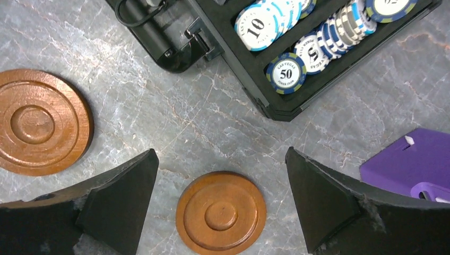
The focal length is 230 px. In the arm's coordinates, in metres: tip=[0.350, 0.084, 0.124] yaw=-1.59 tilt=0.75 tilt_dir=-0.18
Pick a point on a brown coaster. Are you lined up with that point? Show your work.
Brown coaster: at (45, 119)
Going straight down, the gripper lands at: (207, 127)
Gap right in the picture ≈ -0.166 m
Gap up in the picture ≈ 0.012 m
Picture right, in the arm's axes = (cos(yaw), sin(yaw)) = (cos(-1.59), sin(-1.59)) = (-0.019, -1.000)
Picture up, in the arm's axes = (-sin(yaw), cos(yaw)) = (1.000, -0.019)
Move = gap right × picture right + gap up × picture up = -0.166 × (-0.019, -1.000) + 0.012 × (1.000, -0.019) = (0.015, 0.166) m
Goal = tip + move = (0.350, 0.084) + (0.015, 0.166) = (0.365, 0.250) m
Length of the move = √(0.015² + 0.166²) = 0.167 m
Lined up (within 0.02 m)? 0.167 ≥ 0.02, so no
